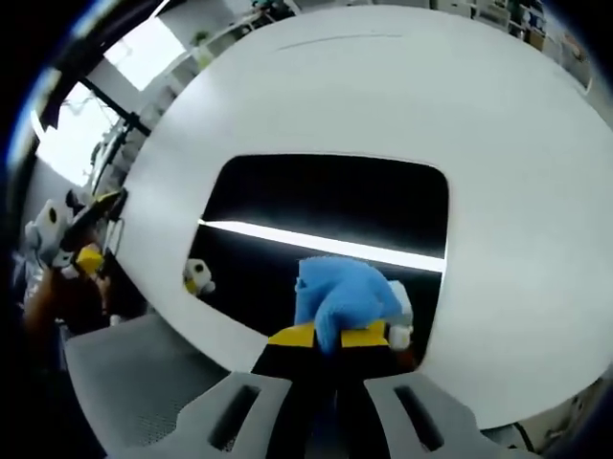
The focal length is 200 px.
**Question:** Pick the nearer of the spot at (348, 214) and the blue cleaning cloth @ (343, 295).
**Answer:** blue cleaning cloth @ (343, 295)

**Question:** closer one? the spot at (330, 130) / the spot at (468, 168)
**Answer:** spot at (468, 168)

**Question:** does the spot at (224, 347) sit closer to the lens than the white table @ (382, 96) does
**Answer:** Yes.

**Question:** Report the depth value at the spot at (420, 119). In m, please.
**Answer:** 0.161

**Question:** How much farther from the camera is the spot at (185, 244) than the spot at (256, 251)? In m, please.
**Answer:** 0.038

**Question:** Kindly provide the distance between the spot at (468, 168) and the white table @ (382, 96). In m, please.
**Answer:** 0.127

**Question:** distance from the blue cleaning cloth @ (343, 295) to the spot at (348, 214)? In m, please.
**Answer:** 0.070

